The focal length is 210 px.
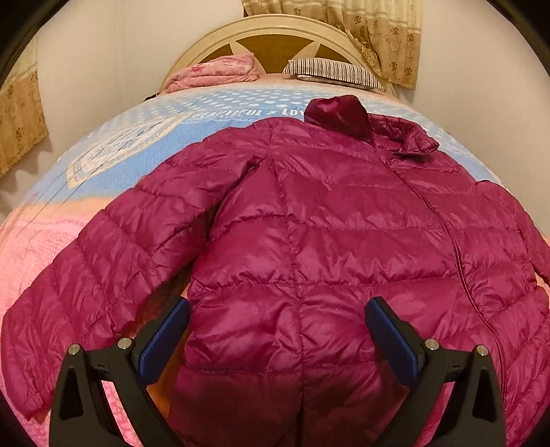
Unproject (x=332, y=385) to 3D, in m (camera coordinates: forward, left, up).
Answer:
(0.083, -0.028, -0.074)

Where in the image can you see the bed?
[44,240]

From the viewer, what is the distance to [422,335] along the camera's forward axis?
0.092 m

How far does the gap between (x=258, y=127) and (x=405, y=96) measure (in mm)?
1885

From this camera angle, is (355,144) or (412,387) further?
(355,144)

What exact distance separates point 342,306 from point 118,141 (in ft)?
1.913

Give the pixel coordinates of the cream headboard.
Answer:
(271, 37)

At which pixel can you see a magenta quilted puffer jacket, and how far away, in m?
(327, 224), 0.151 m

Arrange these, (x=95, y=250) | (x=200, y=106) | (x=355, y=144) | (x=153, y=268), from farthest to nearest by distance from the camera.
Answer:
(x=200, y=106)
(x=355, y=144)
(x=95, y=250)
(x=153, y=268)

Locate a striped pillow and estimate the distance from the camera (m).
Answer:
[337,72], 1.008 m

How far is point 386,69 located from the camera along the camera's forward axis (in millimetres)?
1101

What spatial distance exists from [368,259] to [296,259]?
0.048 m

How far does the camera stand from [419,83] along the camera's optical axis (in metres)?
1.161

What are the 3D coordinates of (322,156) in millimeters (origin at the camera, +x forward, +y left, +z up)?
(225, -53, 90)

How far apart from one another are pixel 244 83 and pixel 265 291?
3.956 ft

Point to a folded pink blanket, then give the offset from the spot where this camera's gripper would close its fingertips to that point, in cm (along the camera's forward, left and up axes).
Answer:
(212, 71), offset (80.1, 37.4, 100.8)

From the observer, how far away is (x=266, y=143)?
232mm

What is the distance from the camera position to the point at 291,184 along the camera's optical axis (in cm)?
17.3

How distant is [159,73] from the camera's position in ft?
3.979

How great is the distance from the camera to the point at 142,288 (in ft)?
0.364

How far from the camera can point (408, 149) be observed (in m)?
0.279

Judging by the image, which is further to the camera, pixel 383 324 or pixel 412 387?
pixel 383 324
